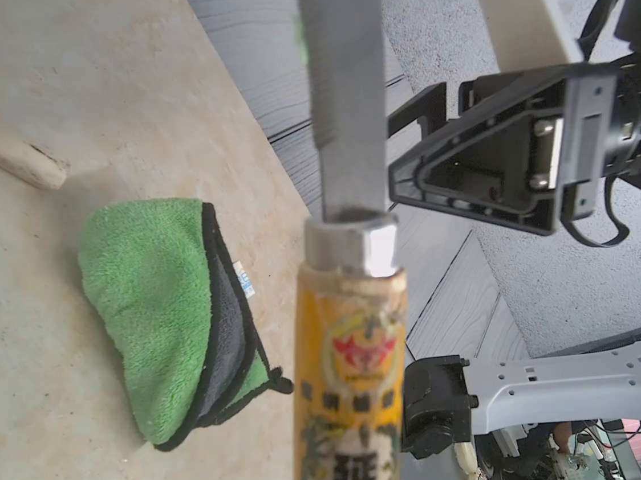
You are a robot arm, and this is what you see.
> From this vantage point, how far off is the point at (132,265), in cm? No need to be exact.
23
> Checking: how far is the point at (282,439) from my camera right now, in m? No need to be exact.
0.35
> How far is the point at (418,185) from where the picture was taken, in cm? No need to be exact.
20
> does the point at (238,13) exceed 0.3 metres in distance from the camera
Yes
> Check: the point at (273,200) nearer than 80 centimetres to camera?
Yes
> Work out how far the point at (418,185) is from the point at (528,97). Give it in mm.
59
